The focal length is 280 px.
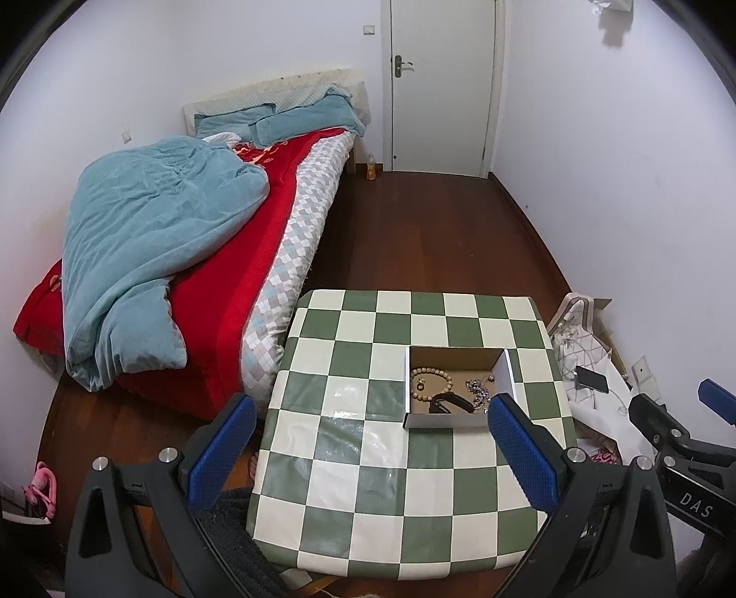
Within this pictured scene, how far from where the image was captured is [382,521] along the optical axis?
33.5 cm

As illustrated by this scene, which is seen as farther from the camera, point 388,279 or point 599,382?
point 388,279

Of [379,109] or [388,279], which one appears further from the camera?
[379,109]

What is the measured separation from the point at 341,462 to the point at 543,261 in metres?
1.54

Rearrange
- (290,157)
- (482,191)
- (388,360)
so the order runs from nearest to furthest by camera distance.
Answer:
(388,360), (290,157), (482,191)

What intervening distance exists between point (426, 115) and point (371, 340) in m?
2.06

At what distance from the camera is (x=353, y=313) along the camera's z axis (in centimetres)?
60.3

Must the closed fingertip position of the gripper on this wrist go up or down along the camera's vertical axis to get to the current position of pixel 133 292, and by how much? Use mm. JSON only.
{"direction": "up", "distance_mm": 77}

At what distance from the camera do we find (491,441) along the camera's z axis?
0.41 metres

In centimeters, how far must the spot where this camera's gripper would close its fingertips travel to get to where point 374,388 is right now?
37.1

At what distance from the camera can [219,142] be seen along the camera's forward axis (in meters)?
0.90

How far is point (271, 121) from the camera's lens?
5.147 ft

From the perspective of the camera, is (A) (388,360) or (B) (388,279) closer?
(A) (388,360)

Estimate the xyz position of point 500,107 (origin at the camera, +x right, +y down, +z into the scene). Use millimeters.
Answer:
(1040, -1636, 1638)

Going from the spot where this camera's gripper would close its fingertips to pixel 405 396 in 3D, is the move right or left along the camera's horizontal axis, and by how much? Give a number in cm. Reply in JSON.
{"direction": "right", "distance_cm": 5.3}

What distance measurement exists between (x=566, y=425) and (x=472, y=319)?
30.7cm

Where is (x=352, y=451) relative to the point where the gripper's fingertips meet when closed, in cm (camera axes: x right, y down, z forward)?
(-2.8, 18.9, 28.3)

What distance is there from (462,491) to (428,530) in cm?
8.2

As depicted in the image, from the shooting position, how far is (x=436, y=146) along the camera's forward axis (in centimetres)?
199.4

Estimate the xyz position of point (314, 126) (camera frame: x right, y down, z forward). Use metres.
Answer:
(-0.363, -1.217, 1.542)

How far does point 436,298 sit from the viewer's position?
0.63 m

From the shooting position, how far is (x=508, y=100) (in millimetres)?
1468

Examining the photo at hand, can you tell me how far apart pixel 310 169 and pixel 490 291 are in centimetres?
100.0

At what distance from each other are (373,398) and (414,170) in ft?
7.30

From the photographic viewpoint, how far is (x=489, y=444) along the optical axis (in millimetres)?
407

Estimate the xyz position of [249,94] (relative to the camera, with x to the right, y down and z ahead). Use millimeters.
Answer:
(-955, -1720, 1578)

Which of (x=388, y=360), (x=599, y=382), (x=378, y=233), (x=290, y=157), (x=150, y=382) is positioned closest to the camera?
(x=388, y=360)
